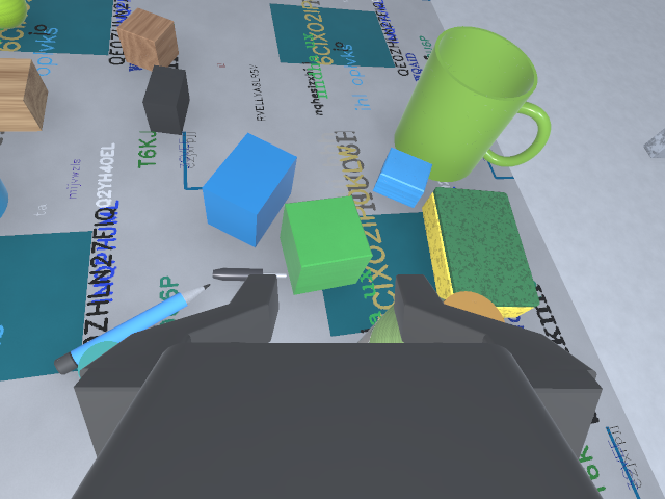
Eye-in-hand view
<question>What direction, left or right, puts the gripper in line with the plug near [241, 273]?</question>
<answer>left</answer>
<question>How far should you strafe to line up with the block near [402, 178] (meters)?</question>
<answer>right 0.057 m</answer>
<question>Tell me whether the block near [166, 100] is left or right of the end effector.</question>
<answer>left</answer>
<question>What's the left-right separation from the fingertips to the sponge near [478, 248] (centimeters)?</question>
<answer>right 11.2 cm</answer>
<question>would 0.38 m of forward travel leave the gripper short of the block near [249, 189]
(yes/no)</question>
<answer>no</answer>
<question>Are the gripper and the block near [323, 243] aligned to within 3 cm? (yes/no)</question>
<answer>no</answer>
